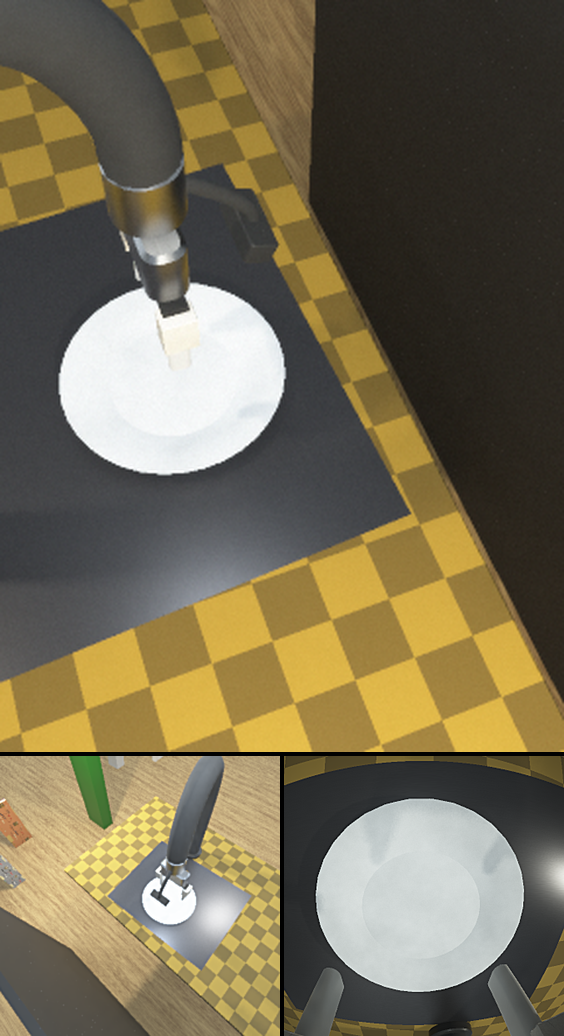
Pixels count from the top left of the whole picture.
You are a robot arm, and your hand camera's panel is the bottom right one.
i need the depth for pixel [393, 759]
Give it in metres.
About 0.138 m.

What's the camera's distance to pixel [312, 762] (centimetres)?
Roughly 12.8 cm from the viewpoint.

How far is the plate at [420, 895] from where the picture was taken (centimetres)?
Roughly 18.6 cm.

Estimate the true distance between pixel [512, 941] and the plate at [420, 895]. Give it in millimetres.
About 144 mm.

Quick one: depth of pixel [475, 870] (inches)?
Estimated at 7.0 in.

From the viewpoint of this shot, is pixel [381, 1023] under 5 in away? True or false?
False

